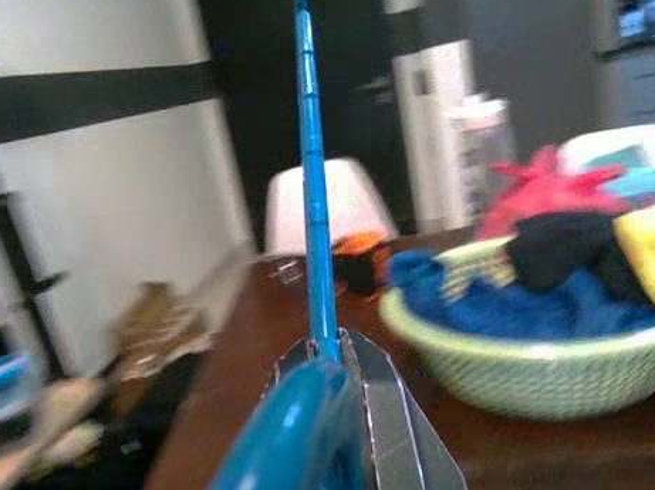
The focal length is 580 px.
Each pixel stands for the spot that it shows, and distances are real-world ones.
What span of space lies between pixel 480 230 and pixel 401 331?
1.329 feet

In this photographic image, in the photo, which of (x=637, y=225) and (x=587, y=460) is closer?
(x=587, y=460)

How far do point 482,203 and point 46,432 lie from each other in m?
0.654

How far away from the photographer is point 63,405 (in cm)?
65.0

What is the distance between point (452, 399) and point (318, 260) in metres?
0.464

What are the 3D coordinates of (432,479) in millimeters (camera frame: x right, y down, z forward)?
(13, 29, 71)

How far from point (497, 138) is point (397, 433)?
842 mm

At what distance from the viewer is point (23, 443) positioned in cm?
57.3

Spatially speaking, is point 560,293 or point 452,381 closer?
point 452,381

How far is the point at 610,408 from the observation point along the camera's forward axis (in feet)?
1.483

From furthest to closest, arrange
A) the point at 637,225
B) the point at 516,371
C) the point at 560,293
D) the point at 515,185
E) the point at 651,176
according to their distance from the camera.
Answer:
the point at 651,176, the point at 515,185, the point at 560,293, the point at 637,225, the point at 516,371

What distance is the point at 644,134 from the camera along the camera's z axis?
1.354 meters

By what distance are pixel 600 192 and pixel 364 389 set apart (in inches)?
31.85

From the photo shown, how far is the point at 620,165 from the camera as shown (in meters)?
1.338

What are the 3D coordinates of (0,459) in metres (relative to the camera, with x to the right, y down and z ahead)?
(-0.331, 0.218, 0.554)

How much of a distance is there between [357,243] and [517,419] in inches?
14.68

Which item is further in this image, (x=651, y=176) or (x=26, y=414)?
(x=651, y=176)

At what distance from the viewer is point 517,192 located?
0.821m

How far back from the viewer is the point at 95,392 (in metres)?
0.688

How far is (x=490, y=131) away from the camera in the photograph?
85.8 cm

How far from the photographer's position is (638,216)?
51.6 cm

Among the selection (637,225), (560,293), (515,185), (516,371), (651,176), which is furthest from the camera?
(651,176)

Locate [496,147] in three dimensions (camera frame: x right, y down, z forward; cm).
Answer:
(24.3, -14.1, 86.3)
